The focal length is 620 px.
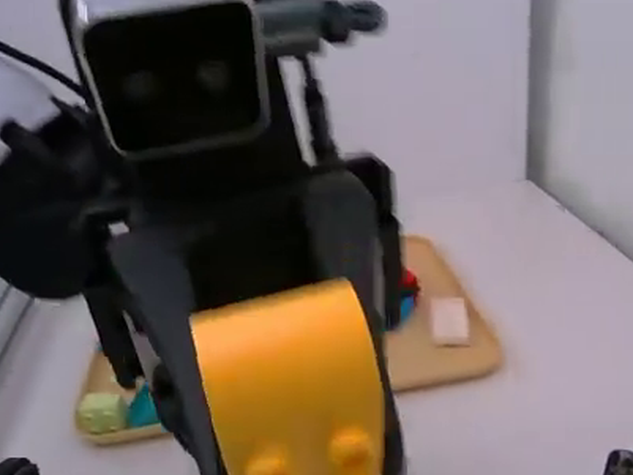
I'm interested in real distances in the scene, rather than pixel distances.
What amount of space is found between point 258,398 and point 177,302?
4.7 centimetres

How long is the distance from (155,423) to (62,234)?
0.961 feet

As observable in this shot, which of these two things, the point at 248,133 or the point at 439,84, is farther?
the point at 439,84

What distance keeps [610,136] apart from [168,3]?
688mm

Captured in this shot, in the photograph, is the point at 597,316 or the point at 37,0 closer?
the point at 597,316

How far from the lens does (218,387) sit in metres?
0.114

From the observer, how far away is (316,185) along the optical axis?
18.5 cm

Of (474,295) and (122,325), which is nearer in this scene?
(122,325)

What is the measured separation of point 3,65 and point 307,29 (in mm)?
152

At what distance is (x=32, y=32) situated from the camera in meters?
0.728

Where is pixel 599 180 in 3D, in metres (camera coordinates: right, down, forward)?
(0.343, -0.069, 0.753)

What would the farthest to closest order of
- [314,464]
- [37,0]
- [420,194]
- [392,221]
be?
[420,194], [37,0], [392,221], [314,464]

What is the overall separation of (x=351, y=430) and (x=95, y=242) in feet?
0.368

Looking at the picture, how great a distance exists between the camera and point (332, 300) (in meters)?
0.124

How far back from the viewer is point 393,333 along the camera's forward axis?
59.5 centimetres

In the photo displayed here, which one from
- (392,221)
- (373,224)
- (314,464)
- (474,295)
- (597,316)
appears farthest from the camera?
(474,295)

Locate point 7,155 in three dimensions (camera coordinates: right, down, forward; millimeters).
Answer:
(-121, -32, 242)

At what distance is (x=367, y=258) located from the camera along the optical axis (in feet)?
0.529

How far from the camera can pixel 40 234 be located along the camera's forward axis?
252mm

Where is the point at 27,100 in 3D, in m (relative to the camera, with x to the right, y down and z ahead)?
(-0.123, -0.058, 0.264)

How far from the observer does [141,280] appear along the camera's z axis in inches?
6.24

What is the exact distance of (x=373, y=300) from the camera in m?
0.152

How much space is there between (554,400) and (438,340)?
0.115m
